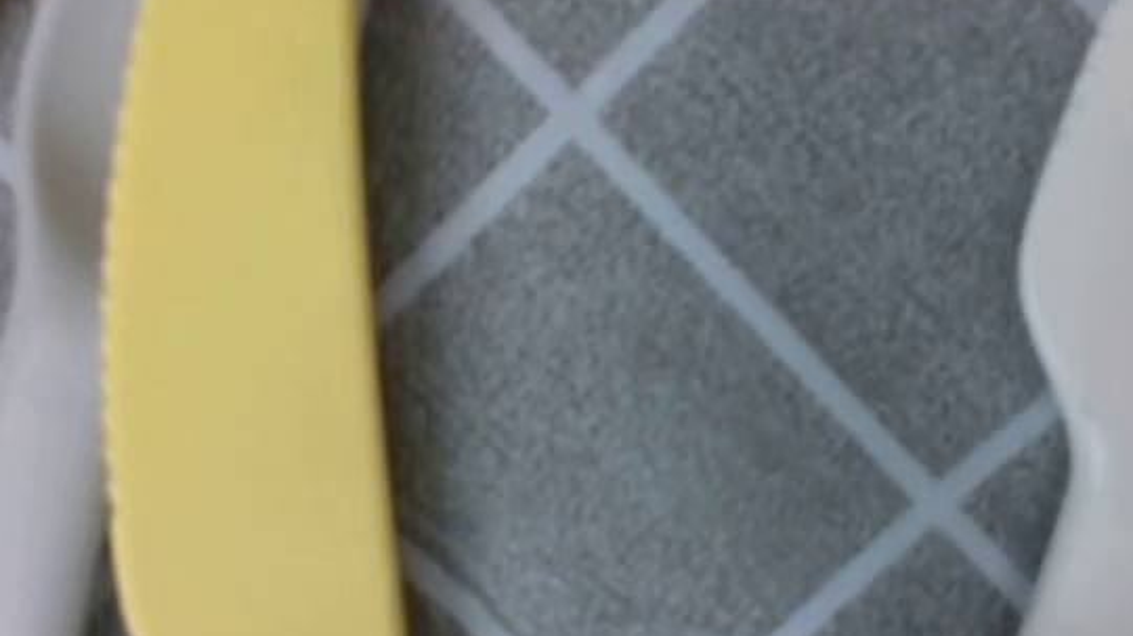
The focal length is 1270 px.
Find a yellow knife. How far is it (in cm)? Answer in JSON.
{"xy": [244, 427], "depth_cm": 10.7}
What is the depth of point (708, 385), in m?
0.117
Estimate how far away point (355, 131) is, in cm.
10.5
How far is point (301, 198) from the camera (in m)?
0.105
